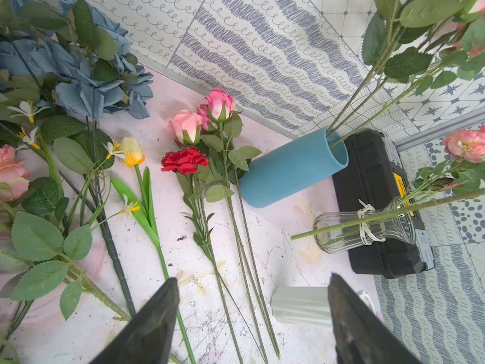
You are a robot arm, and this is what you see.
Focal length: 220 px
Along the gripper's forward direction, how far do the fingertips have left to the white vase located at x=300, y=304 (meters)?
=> 0.173 m
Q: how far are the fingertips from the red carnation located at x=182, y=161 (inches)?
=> 10.7 in
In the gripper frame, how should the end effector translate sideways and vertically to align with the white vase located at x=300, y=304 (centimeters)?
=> right 8.1 cm, down 28.6 cm
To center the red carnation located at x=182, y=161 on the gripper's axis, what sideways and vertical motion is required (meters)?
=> left 0.111 m, down 0.058 m
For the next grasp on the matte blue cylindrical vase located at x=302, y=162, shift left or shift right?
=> right
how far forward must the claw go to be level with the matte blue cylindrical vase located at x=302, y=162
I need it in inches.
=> 10.2 in
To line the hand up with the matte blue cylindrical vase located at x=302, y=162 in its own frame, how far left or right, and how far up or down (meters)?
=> right 0.080 m, down 0.068 m
